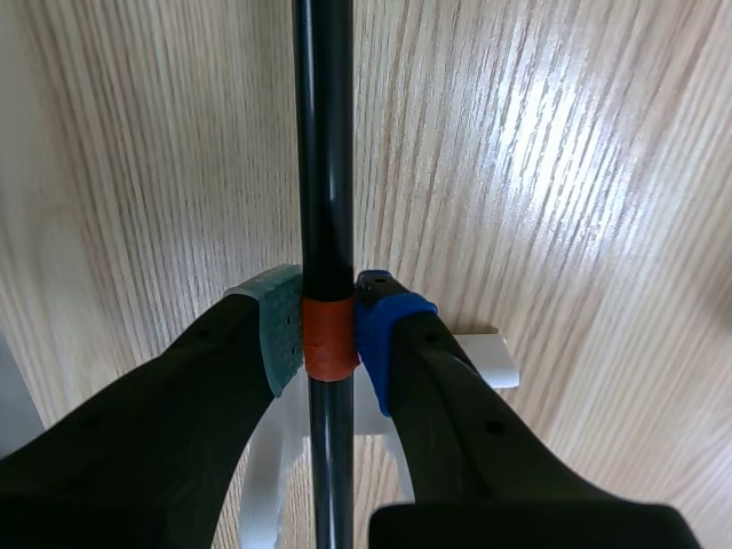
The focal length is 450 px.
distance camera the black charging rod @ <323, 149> 0.09 m
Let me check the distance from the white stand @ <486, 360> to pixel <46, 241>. 0.14 m
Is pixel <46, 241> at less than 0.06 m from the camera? No
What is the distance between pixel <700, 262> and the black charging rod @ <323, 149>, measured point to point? 0.14 m
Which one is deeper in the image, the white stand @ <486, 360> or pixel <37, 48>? The white stand @ <486, 360>
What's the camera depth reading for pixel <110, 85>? 0.11 m
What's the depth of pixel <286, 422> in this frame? 0.13 m
